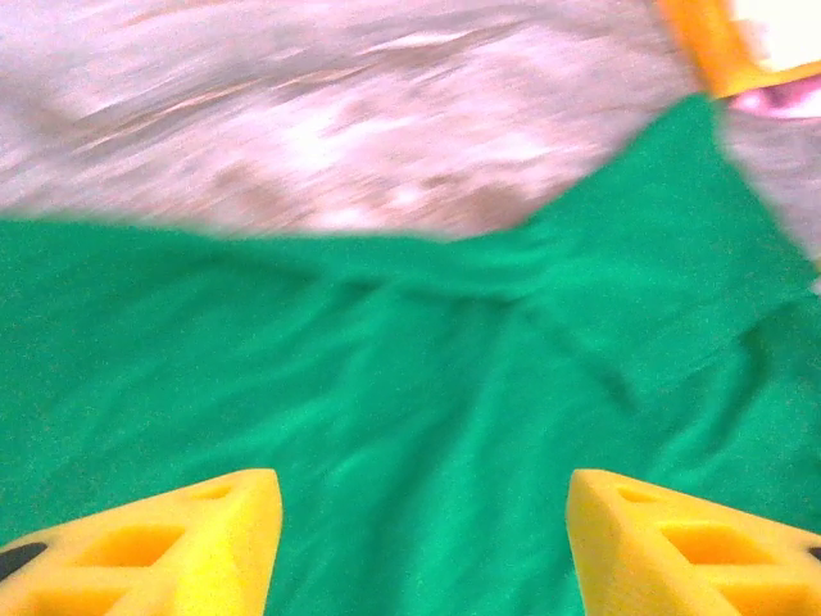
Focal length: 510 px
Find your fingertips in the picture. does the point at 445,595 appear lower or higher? Lower.
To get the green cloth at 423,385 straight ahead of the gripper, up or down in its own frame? Down.
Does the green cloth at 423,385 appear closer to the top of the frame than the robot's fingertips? Yes.
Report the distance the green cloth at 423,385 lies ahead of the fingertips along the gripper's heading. 11.2 centimetres.
